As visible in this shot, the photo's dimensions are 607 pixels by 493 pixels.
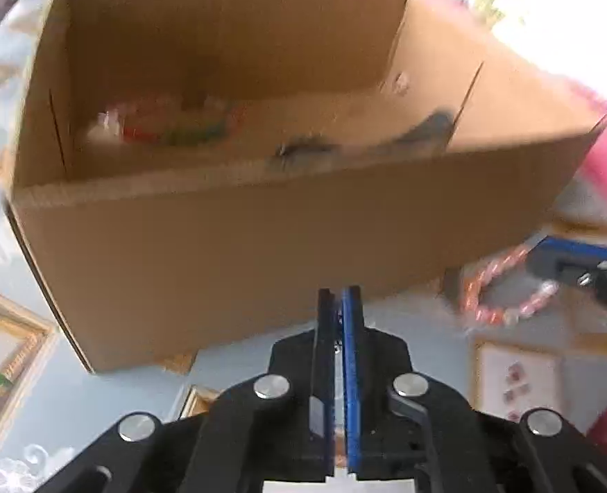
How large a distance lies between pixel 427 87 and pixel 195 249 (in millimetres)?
285

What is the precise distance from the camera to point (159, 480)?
66 mm

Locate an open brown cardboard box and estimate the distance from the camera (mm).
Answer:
(262,220), 135 mm

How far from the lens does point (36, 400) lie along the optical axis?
0.161 metres

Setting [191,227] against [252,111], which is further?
[252,111]

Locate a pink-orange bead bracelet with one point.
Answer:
[498,292]

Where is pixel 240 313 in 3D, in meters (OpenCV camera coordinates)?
(-0.027, 0.029, 0.180)

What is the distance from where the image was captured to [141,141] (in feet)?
0.925

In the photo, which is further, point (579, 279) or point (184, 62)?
point (184, 62)

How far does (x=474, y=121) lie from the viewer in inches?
11.90

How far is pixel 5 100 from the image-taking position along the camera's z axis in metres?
0.289

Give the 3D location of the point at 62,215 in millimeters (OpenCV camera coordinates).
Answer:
(-65, -7, 102)

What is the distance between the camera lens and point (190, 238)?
0.422 ft

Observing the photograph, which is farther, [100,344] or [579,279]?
[579,279]

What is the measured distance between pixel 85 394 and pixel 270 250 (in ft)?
0.370

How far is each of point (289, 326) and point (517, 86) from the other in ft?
0.725

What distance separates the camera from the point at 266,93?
0.350 m

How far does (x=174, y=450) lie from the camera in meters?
0.072

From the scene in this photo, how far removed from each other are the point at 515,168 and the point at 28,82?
21.1cm
